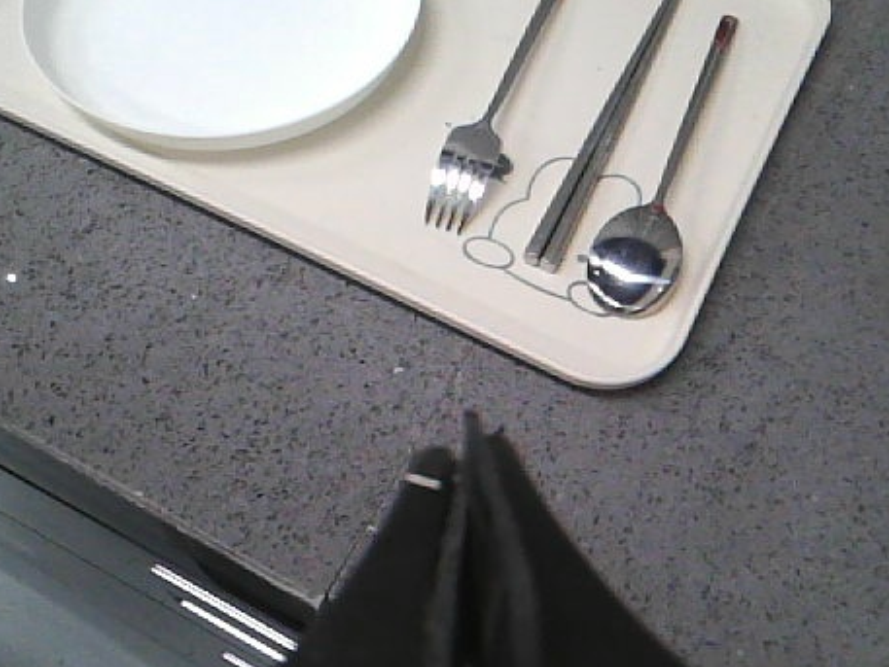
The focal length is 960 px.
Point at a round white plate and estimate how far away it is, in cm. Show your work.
Location: (220, 6)
Edge pixels: (24, 9), (417, 9)
Size in pixels = 417 - 24 = 393 px
Physical size: about 18.1 cm
Distance = focal length * physical size / size in pixels = 960 * 18.1 / 393 = 44.2 cm
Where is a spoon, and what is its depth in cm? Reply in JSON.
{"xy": [637, 249], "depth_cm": 38.4}
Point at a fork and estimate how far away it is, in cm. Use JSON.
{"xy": [471, 160], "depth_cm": 41.5}
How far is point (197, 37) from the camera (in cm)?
45.6
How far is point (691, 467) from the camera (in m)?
0.35
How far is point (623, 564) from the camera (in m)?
0.33
